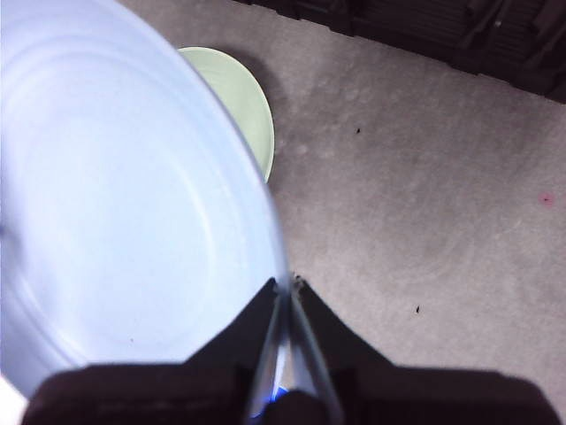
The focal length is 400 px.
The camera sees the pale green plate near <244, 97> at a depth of 395 millimeters.
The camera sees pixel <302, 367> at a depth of 101 millimeters.
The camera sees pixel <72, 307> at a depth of 201 millimeters.
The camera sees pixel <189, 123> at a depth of 147 millimeters.
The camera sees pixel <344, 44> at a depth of 372 millimeters.
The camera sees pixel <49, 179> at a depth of 184 millimeters.
